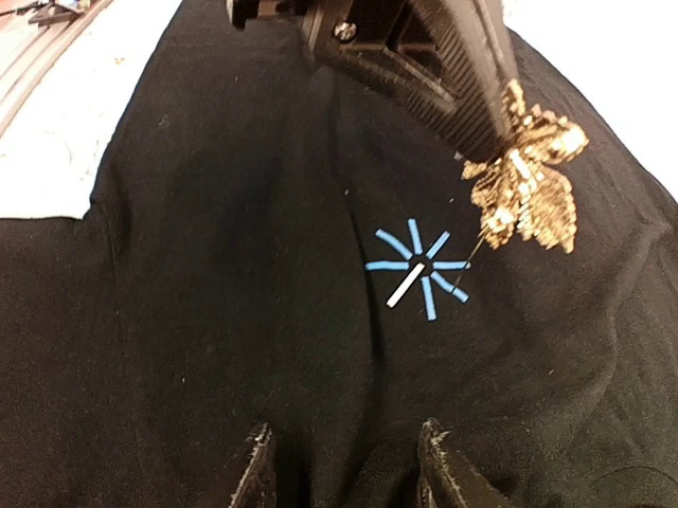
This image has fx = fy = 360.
How far from the camera would you say the brooch at (524, 185) is in inches?
=> approximately 3.2 inches
How far from the camera would you say the surface at (349, 407) is in inches?
=> approximately 4.7 inches
How far from the camera would you say the surface at (435, 450) is in inches?
=> approximately 2.9 inches
How far from the camera would you say the surface at (406, 454) is in inches?
=> approximately 4.4 inches
